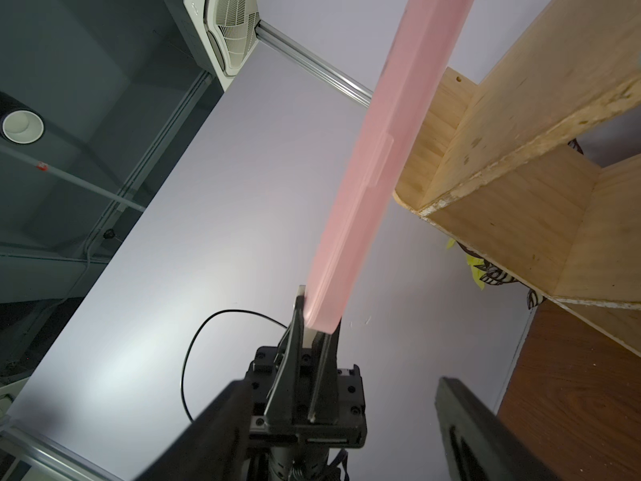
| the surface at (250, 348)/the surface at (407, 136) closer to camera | The surface at (407, 136) |
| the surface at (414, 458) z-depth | 62.1 centimetres |
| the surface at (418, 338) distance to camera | 64.1 centimetres |
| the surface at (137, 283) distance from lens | 63.9 centimetres |
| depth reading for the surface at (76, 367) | 61.5 centimetres |
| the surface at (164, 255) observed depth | 64.8 centimetres |
